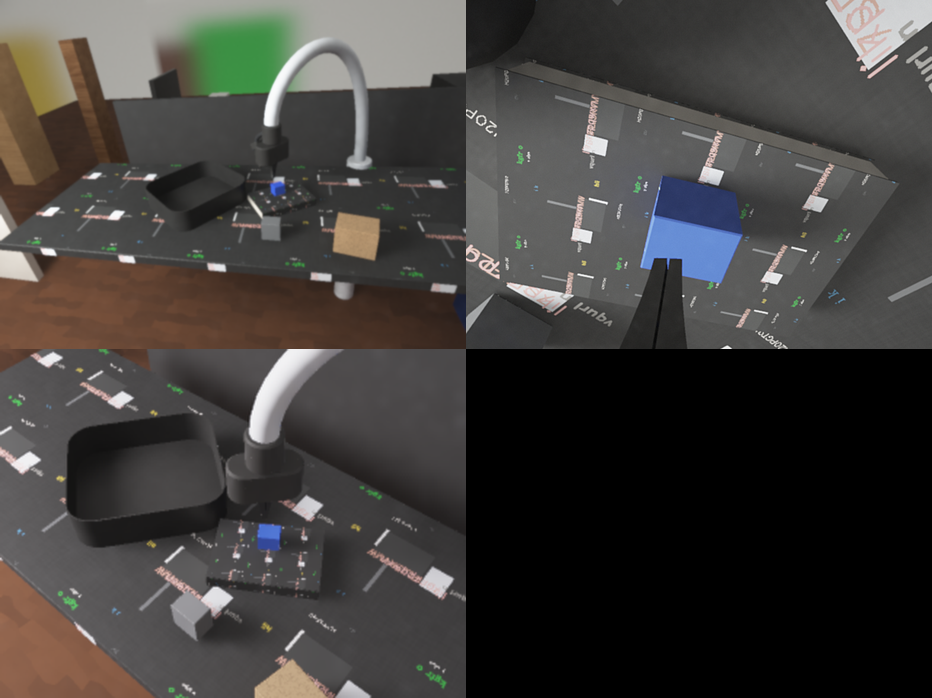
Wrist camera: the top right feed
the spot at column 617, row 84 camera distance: 15 cm
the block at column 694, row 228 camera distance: 12 cm
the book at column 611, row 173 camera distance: 15 cm
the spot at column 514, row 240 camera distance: 17 cm
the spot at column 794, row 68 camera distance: 15 cm
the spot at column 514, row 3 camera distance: 12 cm
